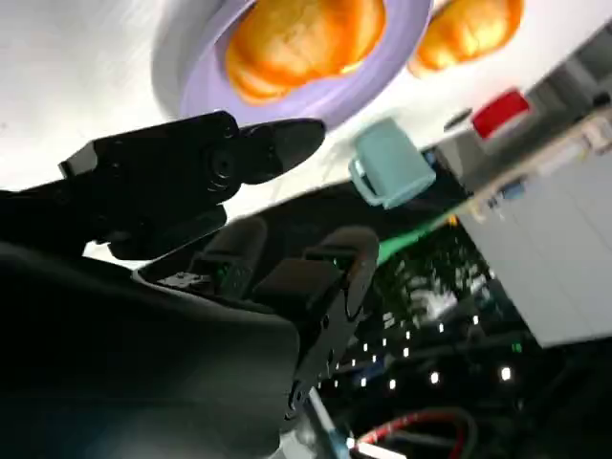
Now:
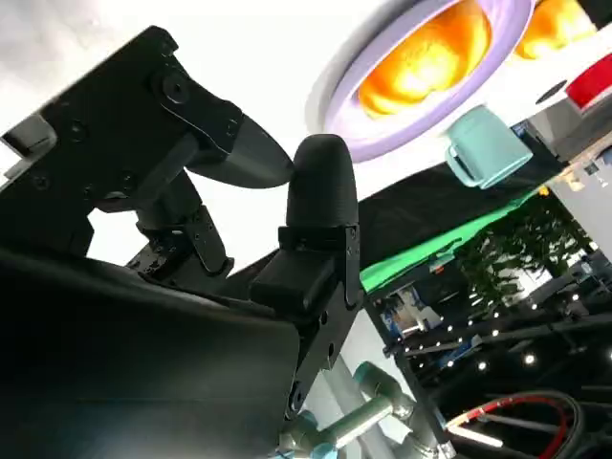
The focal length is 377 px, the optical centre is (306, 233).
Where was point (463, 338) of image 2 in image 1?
[376, 357]
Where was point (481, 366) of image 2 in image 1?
[391, 385]
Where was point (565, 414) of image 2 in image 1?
[461, 429]
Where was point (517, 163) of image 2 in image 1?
[420, 184]
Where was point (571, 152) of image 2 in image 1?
[475, 183]
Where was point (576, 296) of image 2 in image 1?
[476, 319]
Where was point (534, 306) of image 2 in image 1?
[440, 327]
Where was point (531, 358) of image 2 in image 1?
[435, 376]
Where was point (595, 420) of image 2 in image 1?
[485, 435]
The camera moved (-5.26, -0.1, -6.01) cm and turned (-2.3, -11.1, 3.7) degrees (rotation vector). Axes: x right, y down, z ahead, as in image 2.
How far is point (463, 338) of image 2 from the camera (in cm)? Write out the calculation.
Same point in image 1: (376, 357)
Lens distortion: small
Without the rotation = (376, 357) rotated by (2.3, 11.1, -3.7) degrees = (462, 340)
Disparity in y = 340 - 338 = 2 px, too small to triangulate
Depth ≈ 459.3 cm
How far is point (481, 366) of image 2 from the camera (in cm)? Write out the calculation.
Same point in image 1: (391, 385)
Lens distortion: small
Without the rotation = (391, 385) rotated by (2.3, 11.1, -3.7) degrees = (480, 369)
Disparity in y = 369 - 366 = 3 px, too small to triangulate
Depth ≈ 470.9 cm
